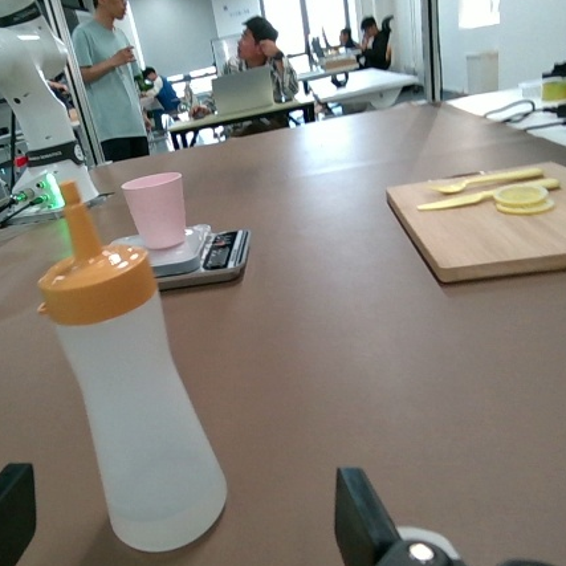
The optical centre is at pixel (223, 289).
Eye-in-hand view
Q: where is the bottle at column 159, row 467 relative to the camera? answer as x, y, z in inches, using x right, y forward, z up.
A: (-1.3, 10.3, -3.6)
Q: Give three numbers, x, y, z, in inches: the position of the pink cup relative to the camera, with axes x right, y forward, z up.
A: (-3.3, 24.2, 4.5)
